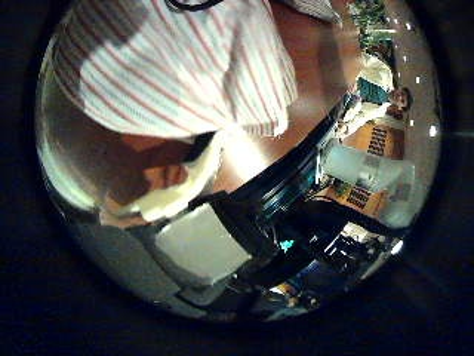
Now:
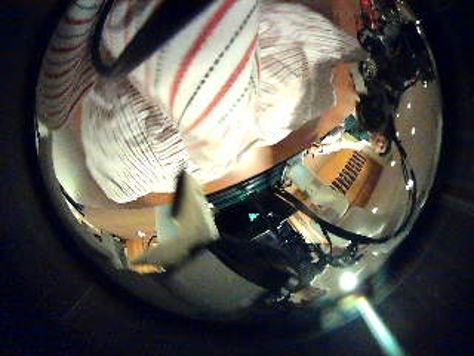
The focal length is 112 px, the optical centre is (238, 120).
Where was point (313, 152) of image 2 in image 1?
[339, 135]
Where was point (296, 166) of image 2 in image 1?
[333, 150]
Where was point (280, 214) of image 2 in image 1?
[327, 230]
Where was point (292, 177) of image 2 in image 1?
[329, 168]
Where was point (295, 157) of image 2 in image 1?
[325, 137]
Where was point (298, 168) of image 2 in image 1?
[336, 152]
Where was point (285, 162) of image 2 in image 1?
[314, 148]
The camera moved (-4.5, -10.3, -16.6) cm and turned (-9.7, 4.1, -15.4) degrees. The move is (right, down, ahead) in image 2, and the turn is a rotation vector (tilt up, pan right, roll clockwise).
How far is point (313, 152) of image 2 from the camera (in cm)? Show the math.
In image 1: (339, 135)
Lens distortion: too large to triangulate
Depth by eye ≈ 87.7 cm
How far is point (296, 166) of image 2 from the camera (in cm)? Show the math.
In image 1: (333, 150)
Lens distortion: too large to triangulate
Depth by eye ≈ 43.8 cm
